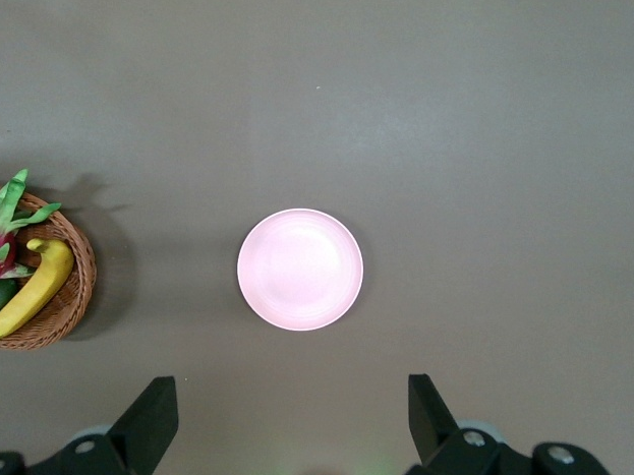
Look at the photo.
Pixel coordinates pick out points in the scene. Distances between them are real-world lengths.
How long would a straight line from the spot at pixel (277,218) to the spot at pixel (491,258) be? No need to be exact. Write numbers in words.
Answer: three hundred fifty-three millimetres
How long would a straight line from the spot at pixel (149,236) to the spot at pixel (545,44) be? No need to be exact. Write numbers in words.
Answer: six hundred eighty-four millimetres
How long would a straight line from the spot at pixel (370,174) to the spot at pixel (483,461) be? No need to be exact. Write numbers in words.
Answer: five hundred forty-nine millimetres
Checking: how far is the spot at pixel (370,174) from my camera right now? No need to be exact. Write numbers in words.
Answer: six hundred twenty millimetres
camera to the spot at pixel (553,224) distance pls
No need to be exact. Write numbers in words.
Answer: six hundred thirty-two millimetres
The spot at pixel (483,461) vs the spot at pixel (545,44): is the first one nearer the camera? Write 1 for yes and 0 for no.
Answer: 1
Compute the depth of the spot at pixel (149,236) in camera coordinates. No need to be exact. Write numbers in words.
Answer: six hundred thirty-four millimetres
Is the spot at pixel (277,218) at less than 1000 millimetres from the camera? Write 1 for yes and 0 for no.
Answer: 1
